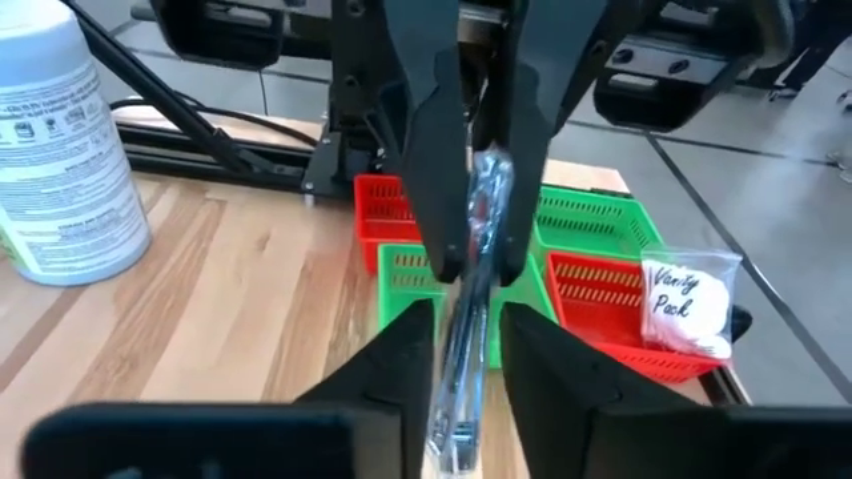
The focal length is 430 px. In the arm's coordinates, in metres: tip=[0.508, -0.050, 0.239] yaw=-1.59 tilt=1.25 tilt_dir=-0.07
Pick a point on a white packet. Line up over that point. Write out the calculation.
White packet: pixel (690, 274)
Where the gripper would land: (469, 315)
Gap right in the image: about 0.255 m
Gap up in the image: about 0.211 m
Image right, in the arm's axes = (cos(yaw), sin(yaw)) = (cos(-1.59), sin(-1.59)) = (-0.019, -1.000)
Image up, in the arm's axes = (-sin(yaw), cos(yaw)) = (1.000, -0.019)
Move = gap right * image right + gap up * image up = 0.255 * (-0.019, -1.000) + 0.211 * (1.000, -0.019) = (0.206, -0.259) m
Target = tip + move = (0.508, -0.050) + (0.206, -0.259) = (0.714, -0.309) m
Length of the move = sqrt(0.206^2 + (-0.259)^2) = 0.331 m
Lined up before the move (within 0.02 m)? 0.331 >= 0.02, so no
